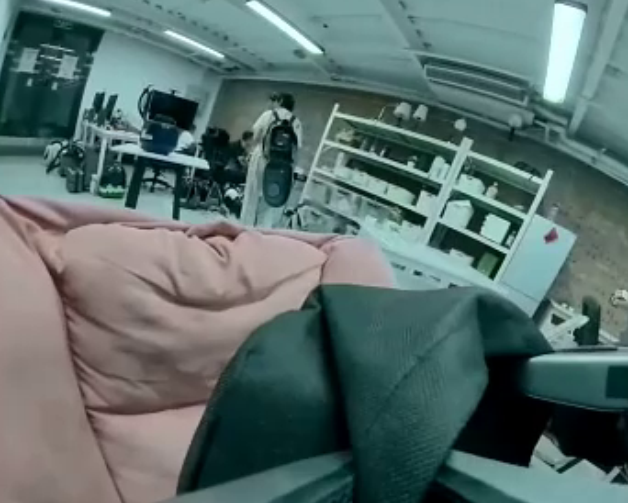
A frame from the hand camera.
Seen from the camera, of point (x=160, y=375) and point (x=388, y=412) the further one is point (x=160, y=375).
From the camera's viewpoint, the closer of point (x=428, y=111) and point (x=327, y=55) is point (x=428, y=111).
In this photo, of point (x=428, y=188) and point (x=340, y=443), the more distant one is point (x=428, y=188).
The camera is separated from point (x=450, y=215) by 10 feet.
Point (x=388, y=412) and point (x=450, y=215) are 11 feet apart.
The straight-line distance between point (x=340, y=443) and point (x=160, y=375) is 1 foot.
